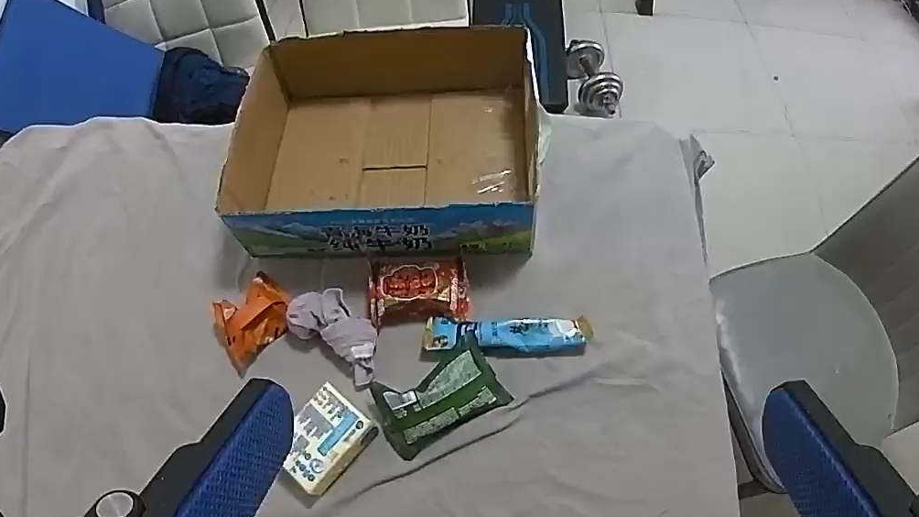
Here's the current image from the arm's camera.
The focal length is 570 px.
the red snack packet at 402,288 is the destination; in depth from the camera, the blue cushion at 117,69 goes closer
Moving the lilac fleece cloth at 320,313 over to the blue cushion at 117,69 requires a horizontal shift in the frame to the left.
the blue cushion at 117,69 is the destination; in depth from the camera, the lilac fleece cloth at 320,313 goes farther
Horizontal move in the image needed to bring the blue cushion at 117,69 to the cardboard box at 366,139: right.
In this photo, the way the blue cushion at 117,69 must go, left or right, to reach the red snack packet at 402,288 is right.
